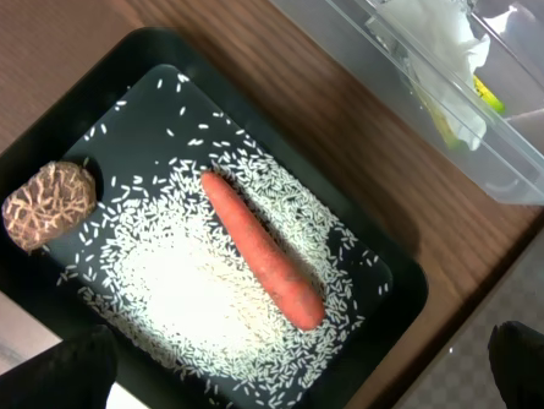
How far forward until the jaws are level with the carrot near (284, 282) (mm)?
154 mm
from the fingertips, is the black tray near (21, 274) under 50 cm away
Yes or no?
Yes
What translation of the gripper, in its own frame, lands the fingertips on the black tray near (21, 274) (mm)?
Left: 190 mm / down: 87 mm / forward: 146 mm
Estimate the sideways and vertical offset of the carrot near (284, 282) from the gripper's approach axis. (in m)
Left: 0.013 m / down: 0.098 m
